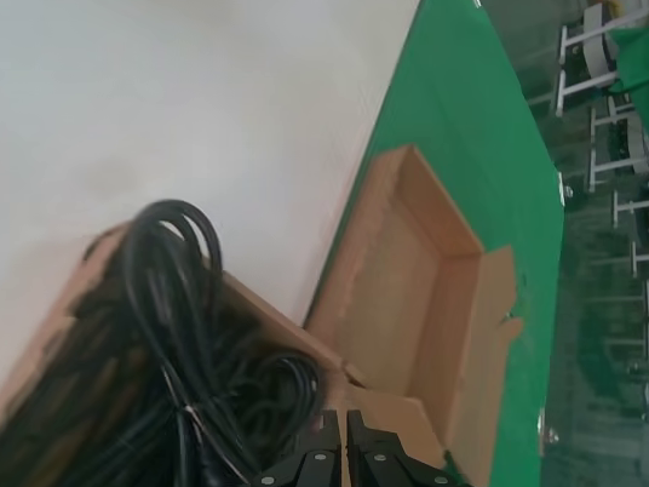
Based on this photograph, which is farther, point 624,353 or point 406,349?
point 624,353

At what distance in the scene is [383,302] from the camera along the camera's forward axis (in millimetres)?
483

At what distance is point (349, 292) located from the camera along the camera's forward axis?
0.375 m

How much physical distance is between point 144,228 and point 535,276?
2.521ft

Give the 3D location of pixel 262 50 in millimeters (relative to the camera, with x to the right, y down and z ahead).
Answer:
(-52, -161, 401)

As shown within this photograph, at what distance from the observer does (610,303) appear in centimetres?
444.6

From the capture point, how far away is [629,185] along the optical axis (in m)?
4.756

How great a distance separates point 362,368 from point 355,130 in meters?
0.238

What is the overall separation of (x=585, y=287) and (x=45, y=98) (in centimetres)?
455.9

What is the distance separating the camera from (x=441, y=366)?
498 millimetres

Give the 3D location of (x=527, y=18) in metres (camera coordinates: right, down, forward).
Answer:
(1.784, -1.975, 4.227)

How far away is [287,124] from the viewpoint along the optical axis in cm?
41.3

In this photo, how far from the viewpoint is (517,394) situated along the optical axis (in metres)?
0.713

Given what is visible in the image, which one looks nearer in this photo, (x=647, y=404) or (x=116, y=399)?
(x=116, y=399)

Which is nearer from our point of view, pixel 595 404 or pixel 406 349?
pixel 406 349

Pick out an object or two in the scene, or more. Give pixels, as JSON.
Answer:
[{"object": "cords", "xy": [164, 368]}]

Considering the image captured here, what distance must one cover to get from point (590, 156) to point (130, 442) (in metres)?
5.252

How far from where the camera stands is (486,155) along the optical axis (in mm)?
739
